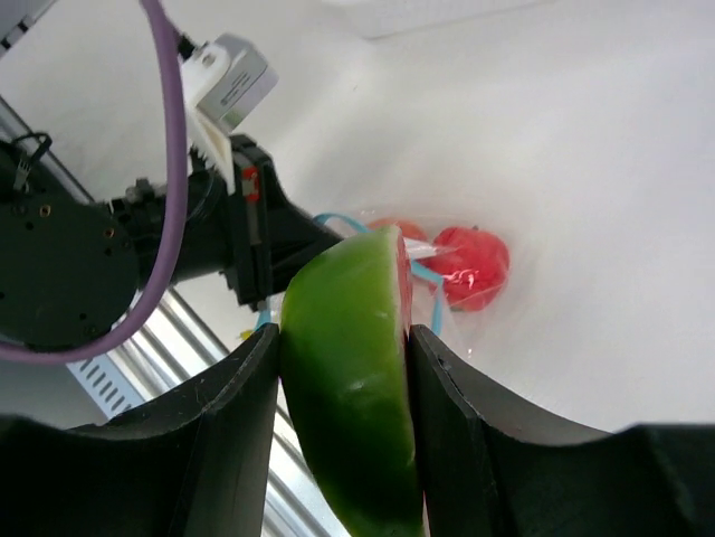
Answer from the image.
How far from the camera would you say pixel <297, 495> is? Approx. 401mm
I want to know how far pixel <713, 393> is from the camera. Approx. 362mm
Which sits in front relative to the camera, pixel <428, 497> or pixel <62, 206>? Pixel <428, 497>
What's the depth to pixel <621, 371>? Approx. 374mm
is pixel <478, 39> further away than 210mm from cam Yes
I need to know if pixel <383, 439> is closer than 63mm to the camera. No
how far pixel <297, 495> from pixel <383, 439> Approx. 338mm
